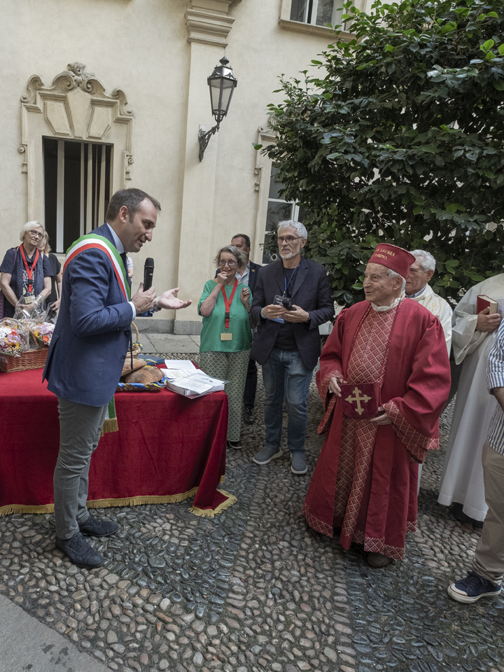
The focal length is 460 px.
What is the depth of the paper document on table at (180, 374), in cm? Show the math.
Edges: (162, 372), (201, 371)
Physical size ≈ 28.4 cm
Size in pixels = √((201 − 162)² + (372 − 371)²) = 39 px
Distance = focal length × physical size ÷ size in pixels = 460 × 28.4 ÷ 39 = 335.0 cm
